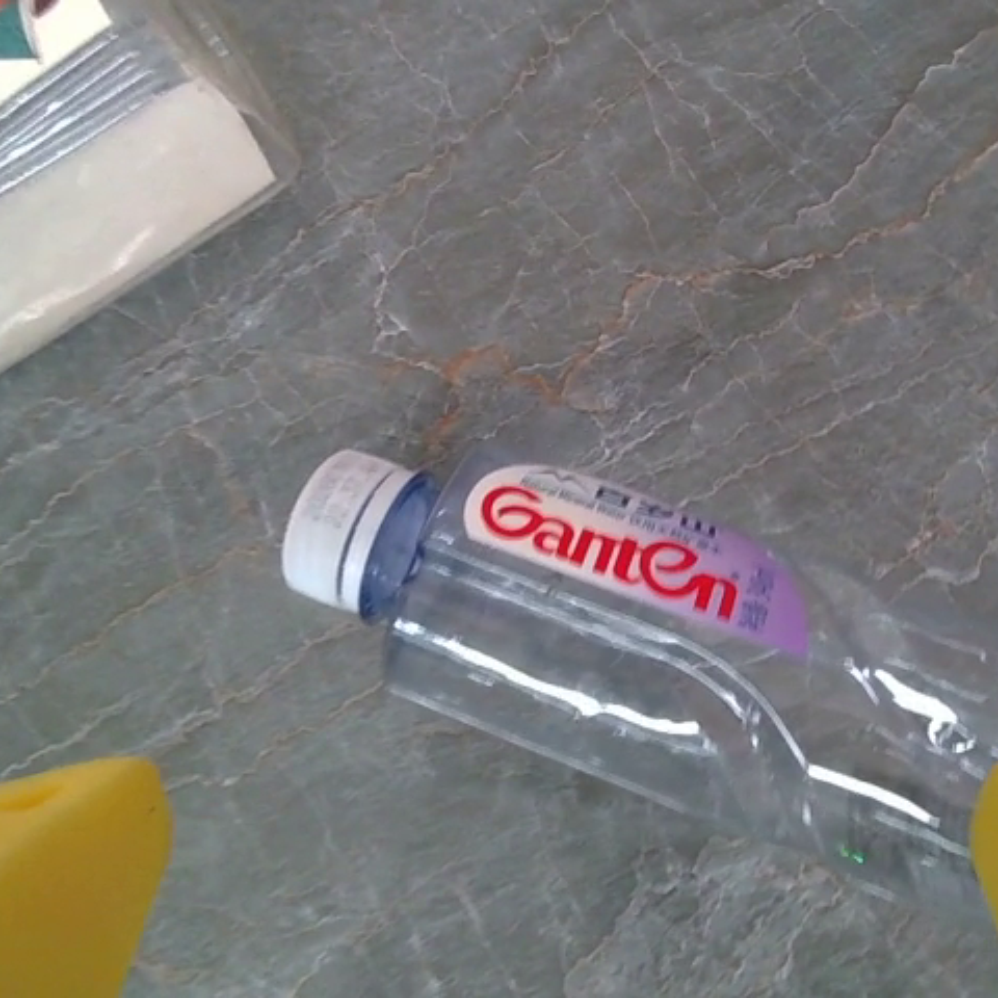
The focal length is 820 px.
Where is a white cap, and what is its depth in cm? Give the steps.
Pixel: (339, 510)
Edges: (311, 597), (367, 456)
Span in the image = √((367 − 311)² + (597 − 456)²) = 152 px
Physical span ≈ 3.0 cm
Distance from the camera = focal length × physical span ÷ span in the image = 820 × 3.0 ÷ 152 = 16.2 cm
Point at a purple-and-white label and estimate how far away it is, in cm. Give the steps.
Pixel: (585, 529)
Edges: (475, 487), (804, 609)
Span in the image = √((804 − 475)² + (609 − 487)²) = 351 px
Physical span ≈ 6.2 cm
Distance from the camera = focal length × physical span ÷ span in the image = 820 × 6.2 ÷ 351 = 14.5 cm
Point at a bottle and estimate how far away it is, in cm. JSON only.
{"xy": [570, 614], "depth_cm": 14.1}
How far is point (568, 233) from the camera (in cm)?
20.3
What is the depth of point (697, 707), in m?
0.14
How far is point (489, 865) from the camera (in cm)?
18.8
